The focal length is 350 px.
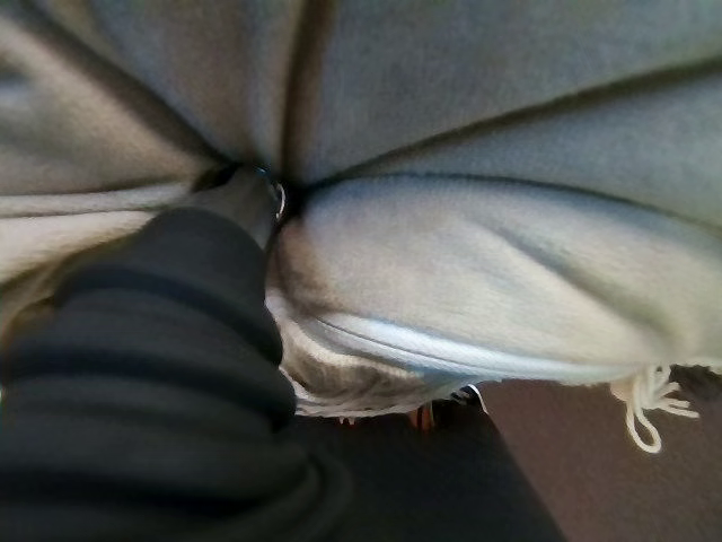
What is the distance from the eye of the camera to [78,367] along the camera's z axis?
0.143 ft

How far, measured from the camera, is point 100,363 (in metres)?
0.043

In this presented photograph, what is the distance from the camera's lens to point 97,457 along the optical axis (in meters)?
0.039

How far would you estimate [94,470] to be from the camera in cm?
3.8

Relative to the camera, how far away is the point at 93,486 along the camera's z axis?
0.038 m

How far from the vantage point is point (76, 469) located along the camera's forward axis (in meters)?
0.038

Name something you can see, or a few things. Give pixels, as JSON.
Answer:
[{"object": "gathered fabric", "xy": [474, 283]}]
